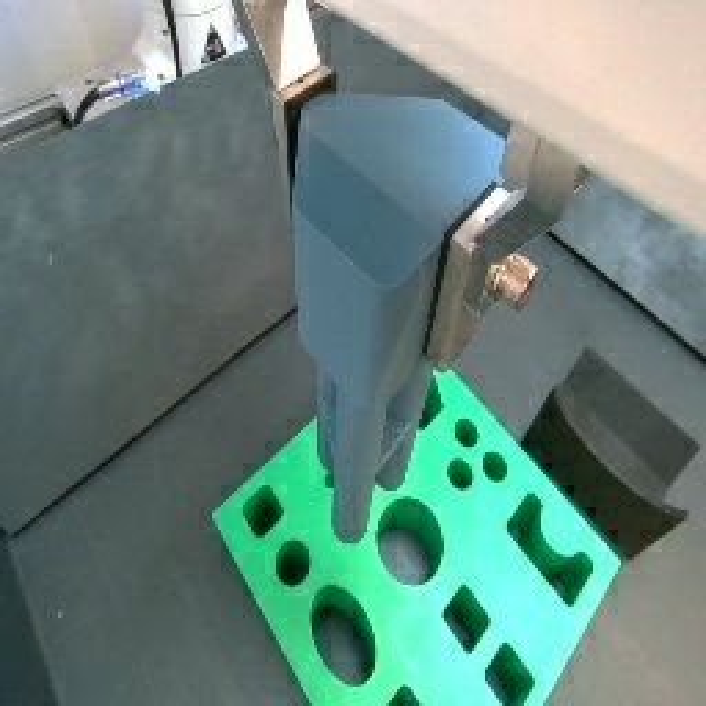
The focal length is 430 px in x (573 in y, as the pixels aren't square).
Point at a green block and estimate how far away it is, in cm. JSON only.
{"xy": [517, 580], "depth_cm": 32.1}
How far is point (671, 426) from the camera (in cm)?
40.8
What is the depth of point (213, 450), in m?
0.410
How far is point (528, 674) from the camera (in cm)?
29.5
